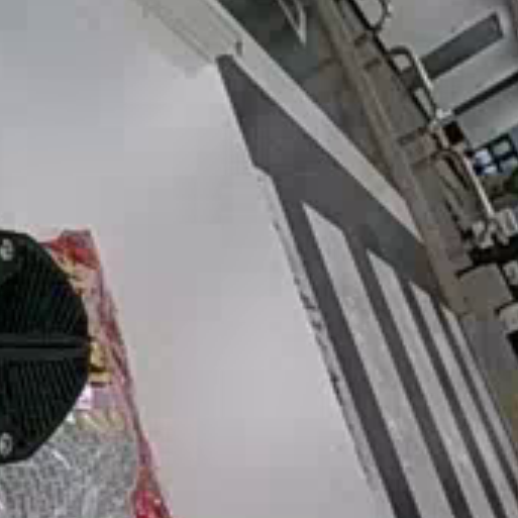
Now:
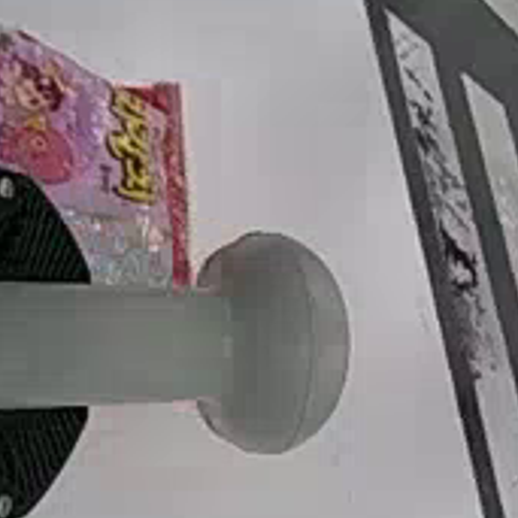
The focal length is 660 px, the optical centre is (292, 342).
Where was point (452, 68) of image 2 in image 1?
[294, 199]
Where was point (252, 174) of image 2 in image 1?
[166, 323]
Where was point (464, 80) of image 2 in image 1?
[306, 209]
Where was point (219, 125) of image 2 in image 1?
[125, 270]
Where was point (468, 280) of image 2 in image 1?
hidden
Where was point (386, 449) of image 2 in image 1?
out of view
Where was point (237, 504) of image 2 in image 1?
out of view
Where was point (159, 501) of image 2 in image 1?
out of view
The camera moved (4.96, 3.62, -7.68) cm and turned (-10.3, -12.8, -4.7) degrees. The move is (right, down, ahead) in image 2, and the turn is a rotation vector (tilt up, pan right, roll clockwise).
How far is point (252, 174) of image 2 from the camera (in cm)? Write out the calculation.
In image 1: (166, 323)
Lens distortion: small
Corrected for the turn = (166, 323) rotated by (10.3, 12.8, 4.7) degrees = (321, 199)
Parallax in x = 321 − 252 = 69 px
Pixels from centre = 321 − 292 = 29 px
Depth = (focal length × move right − pixels from centre × move ahead) ÷ parallax = (660 × 4.96 − 29 × (-7.68)) ÷ 69 = (3273.6 − (-222.72)) ÷ 69 = 3496.32 ÷ 69 = 50.7 cm
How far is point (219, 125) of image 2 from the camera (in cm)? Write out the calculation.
In image 1: (125, 270)
Lens distortion: small
Corrected for the turn = (125, 270) rotated by (10.3, 12.8, 4.7) degrees = (284, 142)
Parallax in x = 284 − 219 = 65 px
Pixels from centre = 284 − 292 = -8 px
Depth = (focal length × move right − pixels from centre × move ahead) ÷ parallax = (660 × 4.96 − (-8) × (-7.68)) ÷ 65 = (3273.6 − 61.44) ÷ 65 = 3212.16 ÷ 65 = 49.4 cm
